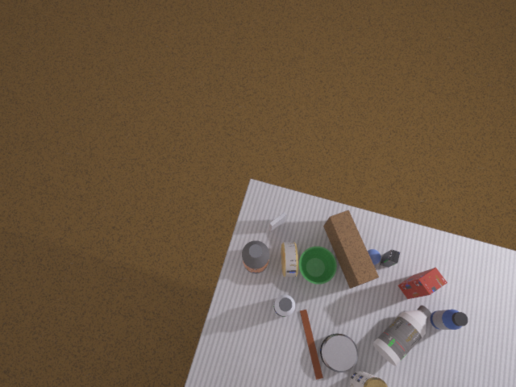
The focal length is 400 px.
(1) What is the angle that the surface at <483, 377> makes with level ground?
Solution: 0°
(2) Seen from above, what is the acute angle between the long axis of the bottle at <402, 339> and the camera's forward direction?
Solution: 48°
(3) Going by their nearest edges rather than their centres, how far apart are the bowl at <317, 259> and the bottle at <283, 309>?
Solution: 5.9 cm
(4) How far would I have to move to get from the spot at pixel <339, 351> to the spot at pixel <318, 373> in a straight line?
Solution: 7.6 cm
